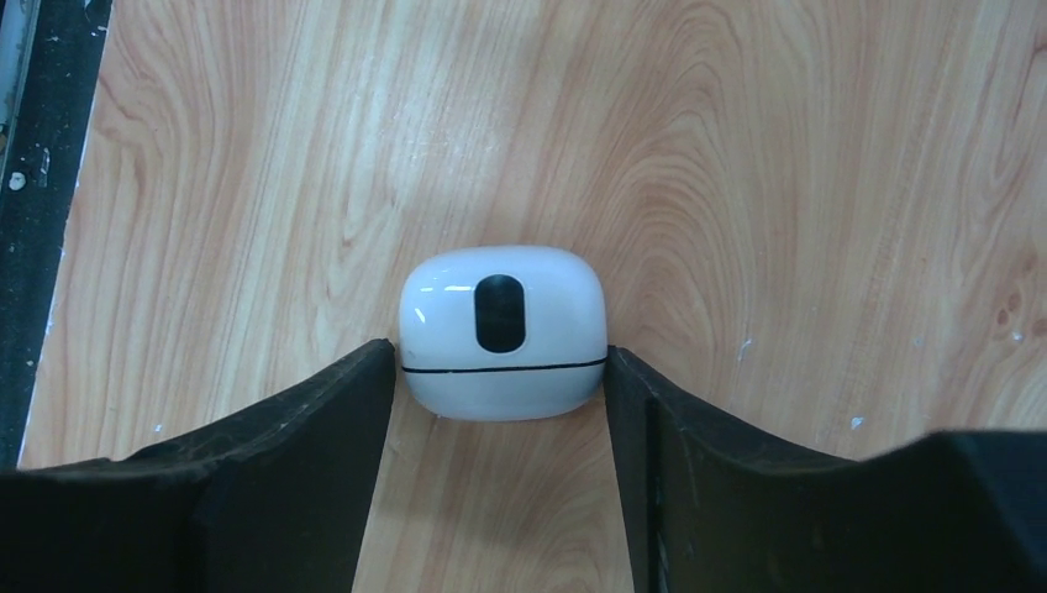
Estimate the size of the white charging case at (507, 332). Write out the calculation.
True span ≈ 5.2 cm
Edge pixels: (401, 337), (606, 329)
Span in pixels = sqrt((606 - 401)^2 + (337 - 329)^2) = 205 px
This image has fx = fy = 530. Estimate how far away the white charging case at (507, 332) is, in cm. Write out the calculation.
Depth = focal length * true span / span in pixels = 530 * 5.2 / 205 = 13.4 cm
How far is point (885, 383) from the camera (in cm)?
15.3
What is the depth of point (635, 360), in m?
0.131
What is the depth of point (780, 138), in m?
0.149
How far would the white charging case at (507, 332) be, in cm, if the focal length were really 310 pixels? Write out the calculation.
Depth = focal length * true span / span in pixels = 310 * 5.2 / 205 = 7.9 cm
